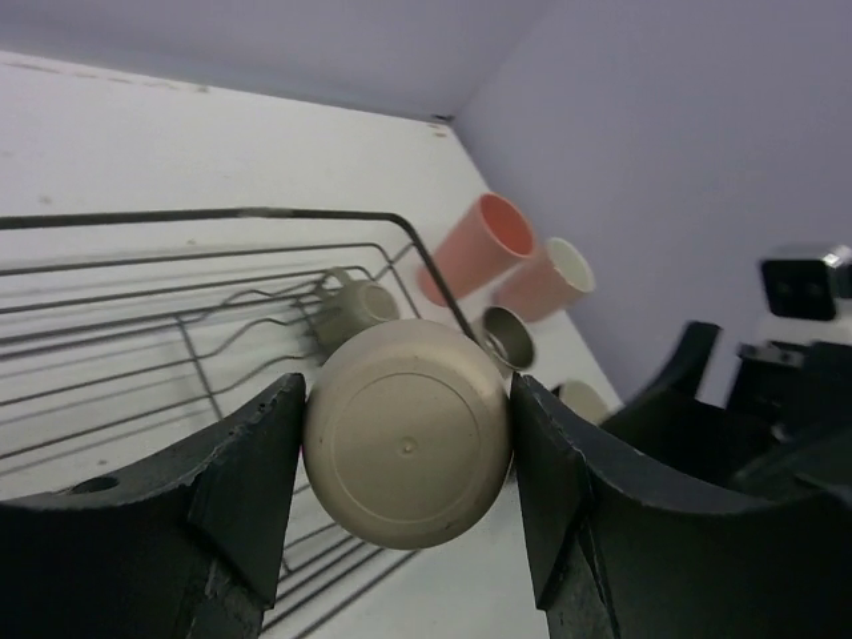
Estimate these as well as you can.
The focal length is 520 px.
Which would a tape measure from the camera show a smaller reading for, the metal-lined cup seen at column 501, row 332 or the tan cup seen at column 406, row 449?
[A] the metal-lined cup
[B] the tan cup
B
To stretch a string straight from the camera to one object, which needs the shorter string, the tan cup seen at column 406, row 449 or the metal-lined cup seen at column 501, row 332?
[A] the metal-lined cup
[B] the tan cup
B
